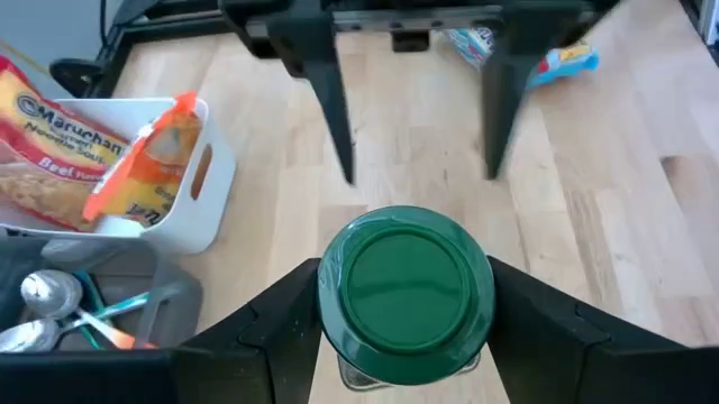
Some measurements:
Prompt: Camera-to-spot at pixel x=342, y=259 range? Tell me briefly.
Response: 9.0 centimeters from the camera.

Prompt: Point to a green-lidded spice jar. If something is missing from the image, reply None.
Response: x=406, y=288

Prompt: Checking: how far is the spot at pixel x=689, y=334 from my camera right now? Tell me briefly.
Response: The camera is 27.6 centimeters from the spot at pixel x=689, y=334.

